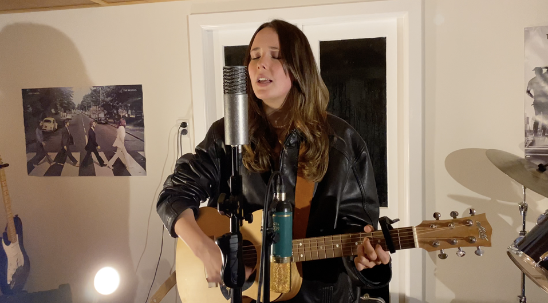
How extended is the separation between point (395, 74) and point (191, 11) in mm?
1372

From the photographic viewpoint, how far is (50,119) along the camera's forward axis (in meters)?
2.64

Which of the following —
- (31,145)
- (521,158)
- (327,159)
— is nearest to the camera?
(327,159)

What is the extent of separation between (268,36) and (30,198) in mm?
2362

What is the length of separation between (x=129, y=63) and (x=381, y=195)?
75.1 inches

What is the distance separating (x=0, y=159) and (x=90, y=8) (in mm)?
1222

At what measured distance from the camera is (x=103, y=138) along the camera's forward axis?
2587 mm

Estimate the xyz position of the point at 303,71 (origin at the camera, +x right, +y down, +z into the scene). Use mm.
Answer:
(117, -315, 1429)

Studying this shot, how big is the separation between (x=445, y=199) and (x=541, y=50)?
99 centimetres

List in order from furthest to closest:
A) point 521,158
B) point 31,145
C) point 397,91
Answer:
1. point 31,145
2. point 397,91
3. point 521,158

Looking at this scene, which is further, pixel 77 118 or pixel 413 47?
pixel 77 118

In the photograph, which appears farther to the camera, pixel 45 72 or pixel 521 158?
pixel 45 72

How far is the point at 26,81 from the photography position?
2.67 metres

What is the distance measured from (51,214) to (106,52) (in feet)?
4.18

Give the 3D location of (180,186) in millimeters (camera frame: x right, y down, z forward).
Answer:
(-369, 139, 1445)

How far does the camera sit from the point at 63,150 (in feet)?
8.68

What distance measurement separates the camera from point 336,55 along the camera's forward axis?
7.61 feet

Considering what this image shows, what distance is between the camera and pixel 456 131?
7.14 ft

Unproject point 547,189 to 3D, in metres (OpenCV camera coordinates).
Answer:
(1.19, 0.17, 1.59)

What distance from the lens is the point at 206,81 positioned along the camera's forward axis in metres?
2.41

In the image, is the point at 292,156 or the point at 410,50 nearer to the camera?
the point at 292,156

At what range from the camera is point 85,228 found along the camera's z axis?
268 cm

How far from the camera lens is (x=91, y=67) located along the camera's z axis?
2575 millimetres
